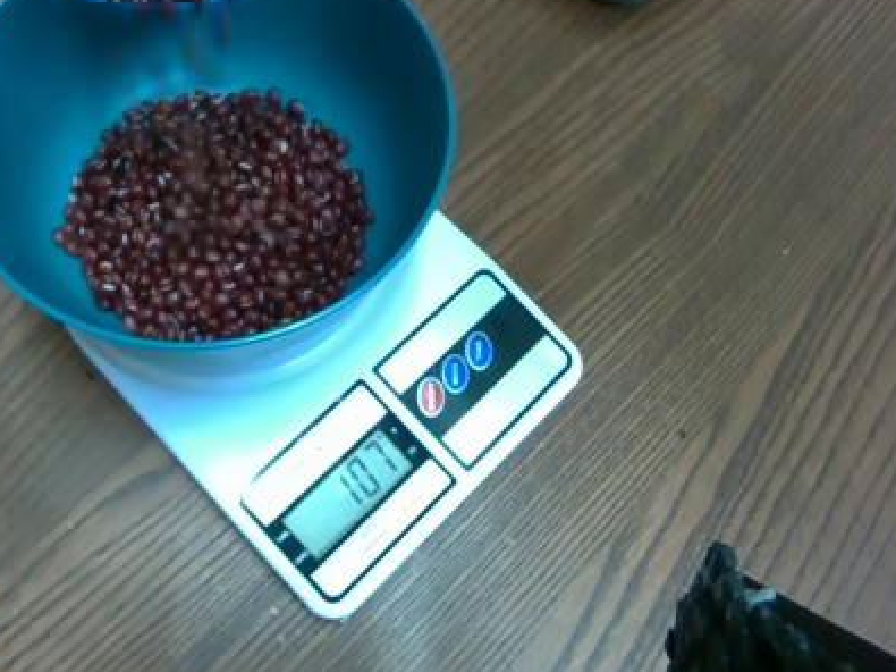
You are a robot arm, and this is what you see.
Q: In this image, is the scale @ (398, 464) less than 9 centimetres from the tips of the fingers? (yes/no)
A: No.
